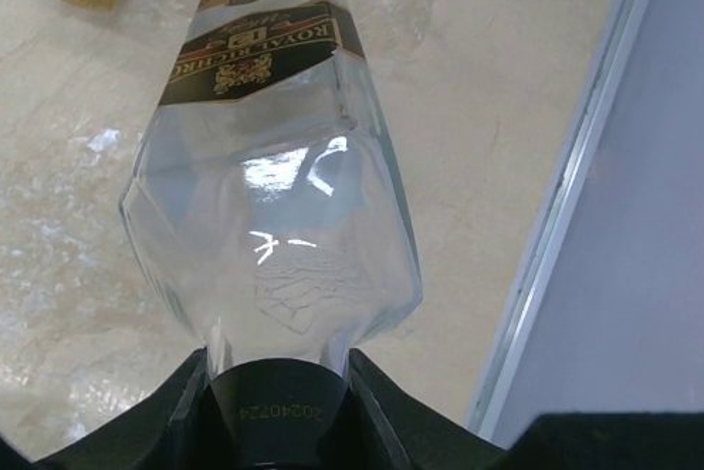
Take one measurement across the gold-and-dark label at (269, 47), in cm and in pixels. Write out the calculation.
Physical span ≈ 5.8 cm
Opposite edges: (167, 83), (351, 19)
Apparent span = √((351 - 167)² + (83 - 19)²) = 195 px
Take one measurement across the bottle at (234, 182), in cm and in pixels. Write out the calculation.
Physical span ≈ 6.4 cm
Opposite edges: (124, 216), (388, 136)
Apparent span = √((388 - 124)² + (216 - 136)²) = 276 px
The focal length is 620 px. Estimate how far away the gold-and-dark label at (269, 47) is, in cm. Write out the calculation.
Distance = focal length · physical span / apparent span = 620 · 5.8 / 195 = 18.4 cm
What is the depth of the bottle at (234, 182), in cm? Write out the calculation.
Distance = focal length · physical span / apparent span = 620 · 6.4 / 276 = 14.4 cm
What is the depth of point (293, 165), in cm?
13.4
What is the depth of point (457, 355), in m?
0.36
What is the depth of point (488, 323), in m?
0.37
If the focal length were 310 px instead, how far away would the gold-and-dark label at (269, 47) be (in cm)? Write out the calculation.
Distance = focal length · physical span / apparent span = 310 · 5.8 / 195 = 9.2 cm
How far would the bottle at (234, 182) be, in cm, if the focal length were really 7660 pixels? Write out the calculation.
Distance = focal length · physical span / apparent span = 7660 · 6.4 / 276 = 177.6 cm
